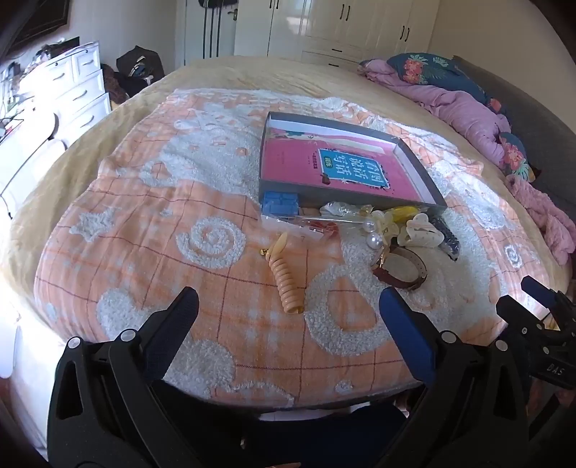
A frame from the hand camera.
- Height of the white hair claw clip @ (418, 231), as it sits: 1.0 in
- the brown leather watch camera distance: 8.8 in
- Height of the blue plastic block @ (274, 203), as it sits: 0.9 in
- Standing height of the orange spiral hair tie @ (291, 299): 0.8 in
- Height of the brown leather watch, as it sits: 0.6 in
